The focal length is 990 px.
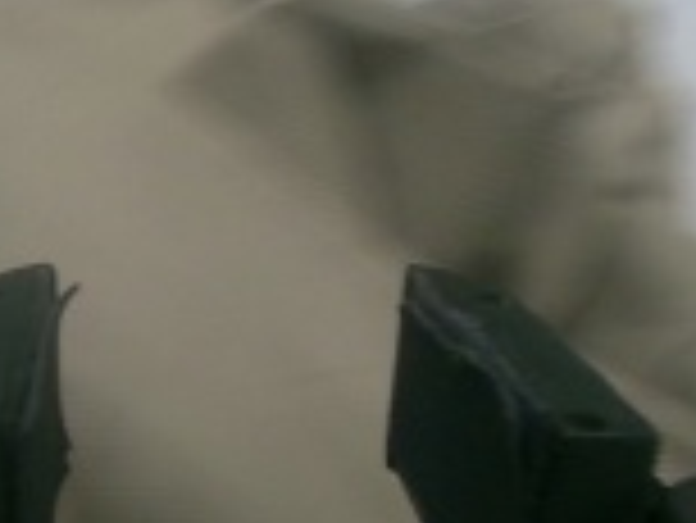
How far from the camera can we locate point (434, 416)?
94mm

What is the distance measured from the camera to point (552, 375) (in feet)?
0.277

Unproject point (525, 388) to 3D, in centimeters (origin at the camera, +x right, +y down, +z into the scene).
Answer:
(1.3, 1.0, 8.1)

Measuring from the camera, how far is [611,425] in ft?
0.252

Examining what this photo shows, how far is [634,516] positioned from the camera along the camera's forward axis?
7.7 cm

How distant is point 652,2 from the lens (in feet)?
1.115

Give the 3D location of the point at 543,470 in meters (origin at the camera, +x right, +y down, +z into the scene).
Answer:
(0.014, 0.016, 0.076)

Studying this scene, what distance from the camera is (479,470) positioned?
8.5 centimetres

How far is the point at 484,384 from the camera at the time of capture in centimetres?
8.5

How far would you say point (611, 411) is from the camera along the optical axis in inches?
3.11

